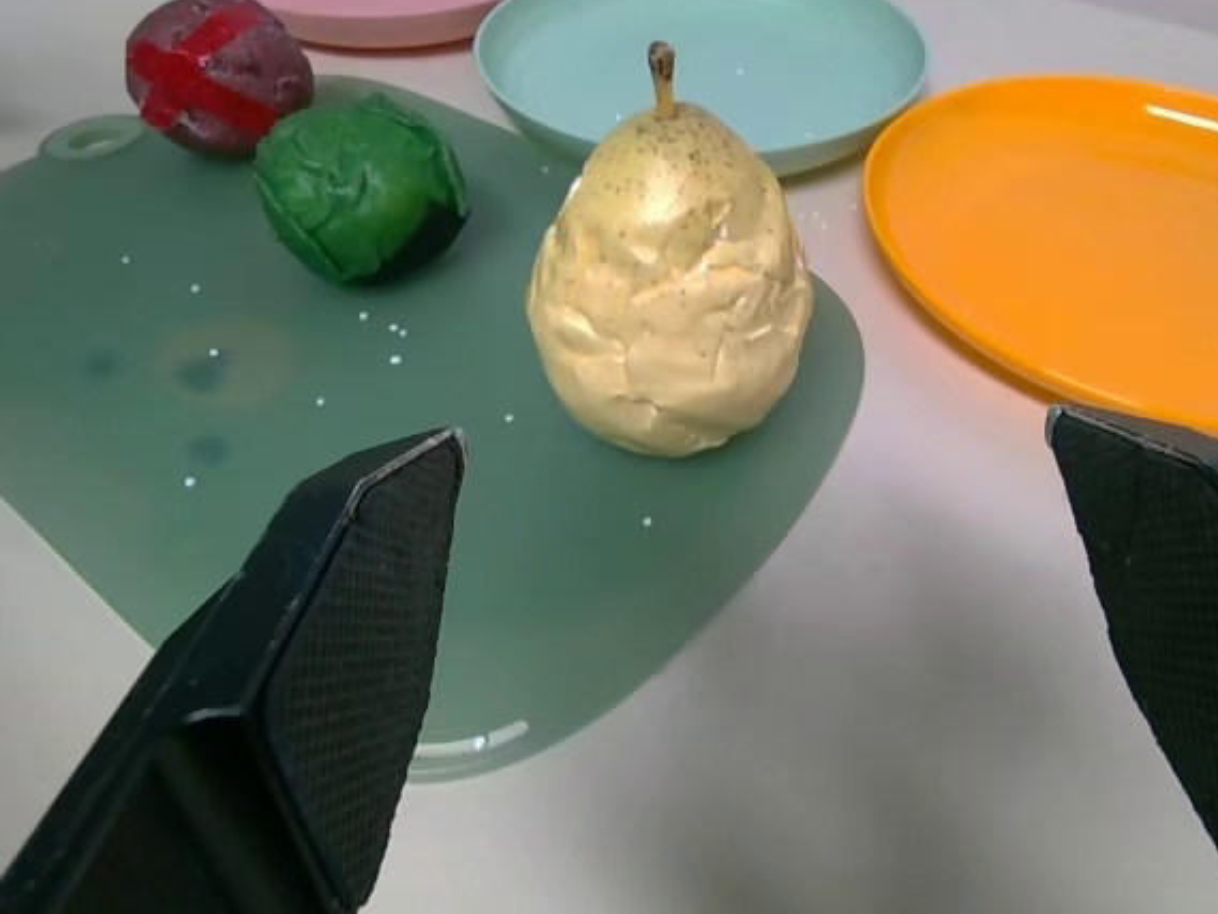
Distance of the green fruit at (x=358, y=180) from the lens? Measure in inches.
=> 9.6 inches
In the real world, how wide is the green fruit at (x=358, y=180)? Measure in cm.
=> 5.7 centimetres
